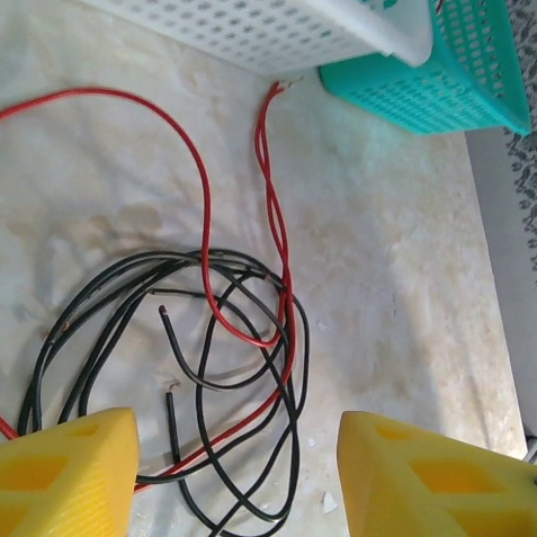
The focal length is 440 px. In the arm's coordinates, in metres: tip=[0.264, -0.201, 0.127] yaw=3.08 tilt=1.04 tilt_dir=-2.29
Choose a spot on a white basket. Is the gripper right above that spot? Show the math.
White basket: pixel (266, 35)
Where the gripper would land: (30, 418)
Offset right in the image ~ 0.077 m
Offset up in the image ~ 0.197 m
Image right, in the arm's axes = (cos(yaw), sin(yaw)) = (cos(3.08), sin(3.08)) = (-0.998, 0.062)
Image up, in the arm's axes = (-sin(yaw), cos(yaw)) = (-0.062, -0.998)
Move = offset right * image right + offset up * image up = 0.077 * (-0.998, 0.062) + 0.197 * (-0.062, -0.998) = (-0.089, -0.192) m
Target = tip + move = (0.264, -0.201) + (-0.089, -0.192) = (0.175, -0.393) m
Distance to move = sqrt((-0.089)**2 + (-0.192)**2) = 0.212 m
Lined up (within 0.02 m)? 0.212 >= 0.02, so no
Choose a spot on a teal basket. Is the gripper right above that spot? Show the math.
Teal basket: pixel (468, 87)
Where the gripper would land: (30, 418)
Offset right in the image ~ 0.231 m
Offset up in the image ~ 0.223 m
Image right, in the arm's axes = (cos(yaw), sin(yaw)) = (cos(3.08), sin(3.08)) = (-0.998, 0.062)
Image up, in the arm's axes = (-sin(yaw), cos(yaw)) = (-0.062, -0.998)
Move = offset right * image right + offset up * image up = 0.231 * (-0.998, 0.062) + 0.223 * (-0.062, -0.998) = (-0.244, -0.208) m
Target = tip + move = (0.264, -0.201) + (-0.244, -0.208) = (0.020, -0.409) m
Distance to move = sqrt((-0.244)**2 + (-0.208)**2) = 0.321 m
Lined up (within 0.02 m)? 0.321 >= 0.02, so no
